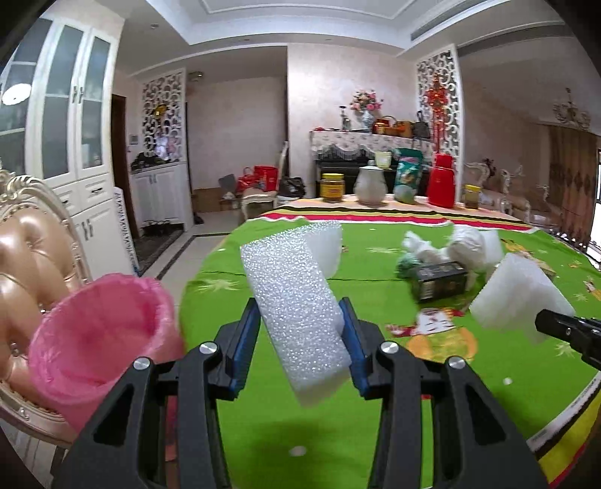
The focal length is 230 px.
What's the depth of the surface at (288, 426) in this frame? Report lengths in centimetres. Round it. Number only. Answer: 15
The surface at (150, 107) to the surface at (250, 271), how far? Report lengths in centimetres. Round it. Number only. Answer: 387
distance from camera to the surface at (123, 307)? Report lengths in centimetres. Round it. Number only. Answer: 28
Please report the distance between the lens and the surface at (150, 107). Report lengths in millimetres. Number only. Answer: 2460
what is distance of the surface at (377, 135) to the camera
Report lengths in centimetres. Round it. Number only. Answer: 235
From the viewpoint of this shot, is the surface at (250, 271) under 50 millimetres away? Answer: no
